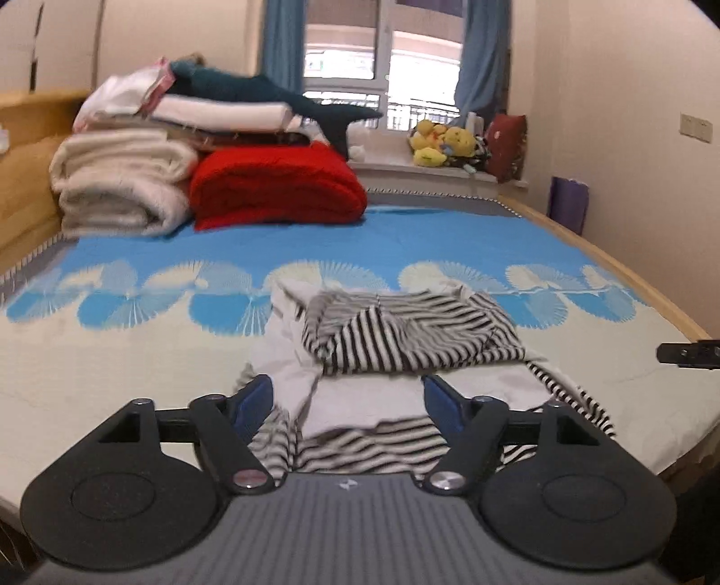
estimated depth of the spot at pixel (x=160, y=51) - 0.992 meters.
farther item, the spot at pixel (x=206, y=247) vs the spot at pixel (x=172, y=552) - The spot at pixel (x=206, y=247).
deeper of the spot at pixel (x=428, y=278) and the spot at pixel (x=560, y=324) - The spot at pixel (x=428, y=278).
the spot at pixel (x=189, y=127) depth value - 0.903 meters.
